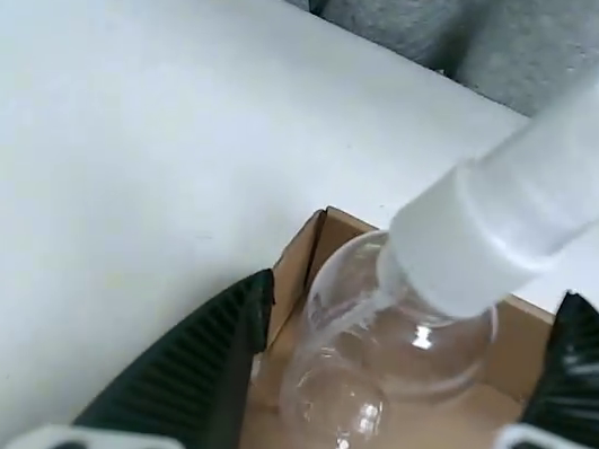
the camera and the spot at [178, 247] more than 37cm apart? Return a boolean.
false
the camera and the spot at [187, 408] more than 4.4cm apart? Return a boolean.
true
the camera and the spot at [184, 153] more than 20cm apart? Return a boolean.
true
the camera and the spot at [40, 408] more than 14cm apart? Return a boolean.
true
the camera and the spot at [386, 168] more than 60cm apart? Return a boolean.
false
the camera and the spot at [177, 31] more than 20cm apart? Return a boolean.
true
